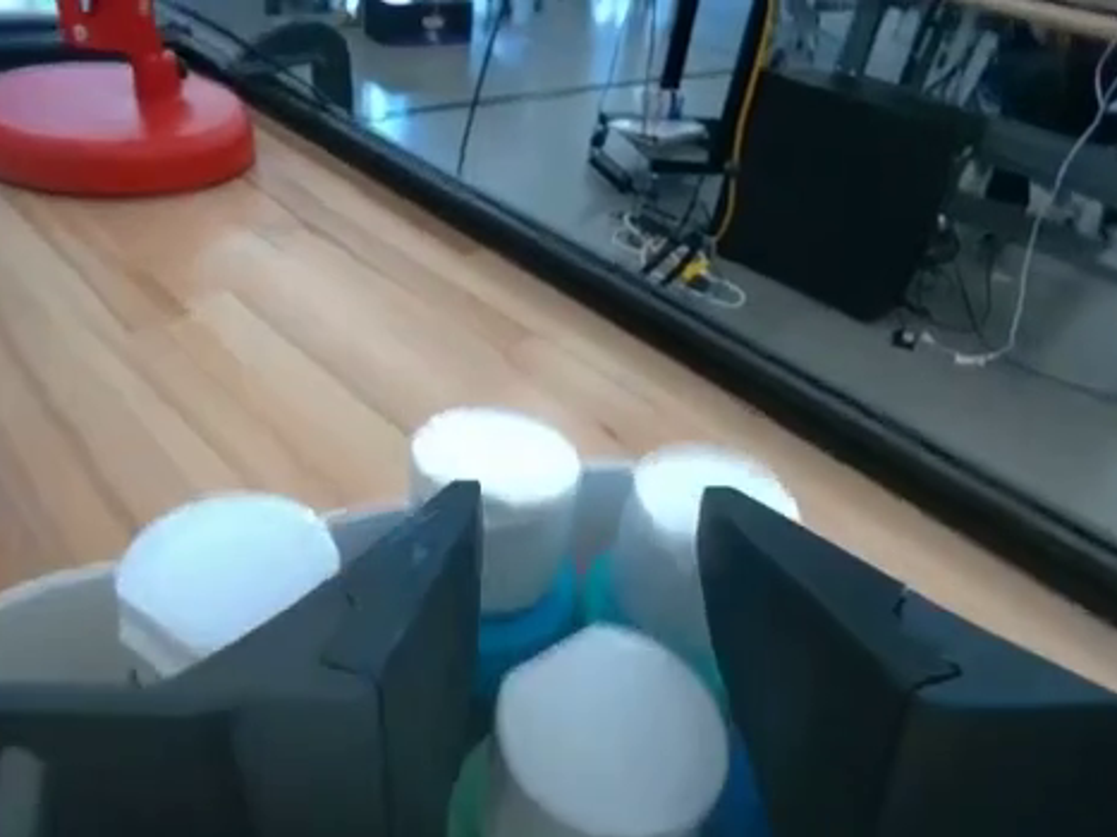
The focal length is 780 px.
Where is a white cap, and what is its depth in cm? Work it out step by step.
Location: (596, 716)
Opposite edges: (496, 742), (728, 742)
Size in the image = 728 - 496 = 232 px
Real size ~ 2.6 cm
Distance from the camera = focal length * real size / size in the image = 780 * 2.6 / 232 = 8.7 cm
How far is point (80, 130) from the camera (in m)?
0.396
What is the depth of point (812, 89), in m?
2.089
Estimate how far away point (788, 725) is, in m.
0.079
